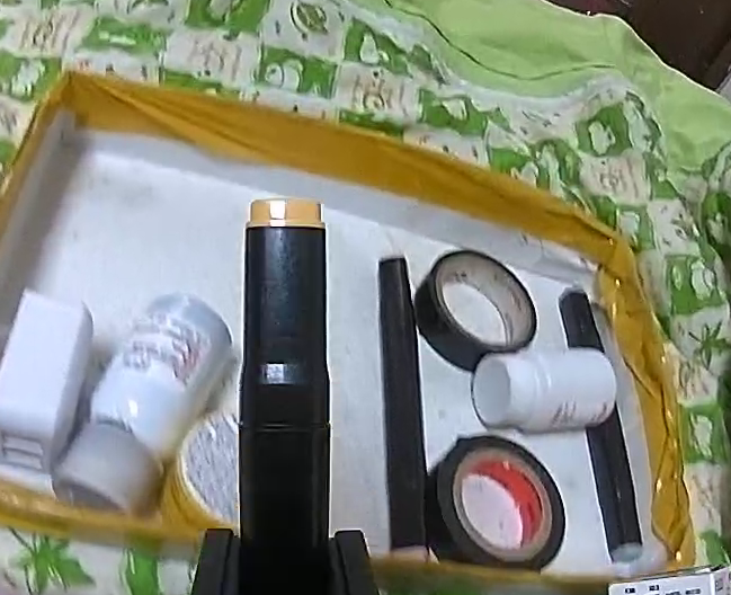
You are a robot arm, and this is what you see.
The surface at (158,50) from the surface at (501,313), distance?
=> Approx. 22.8 centimeters
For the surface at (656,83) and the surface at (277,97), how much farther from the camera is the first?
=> Approx. 24.9 centimeters
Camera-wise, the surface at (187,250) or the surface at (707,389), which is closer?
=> The surface at (187,250)
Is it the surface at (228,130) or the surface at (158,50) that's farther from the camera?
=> The surface at (158,50)
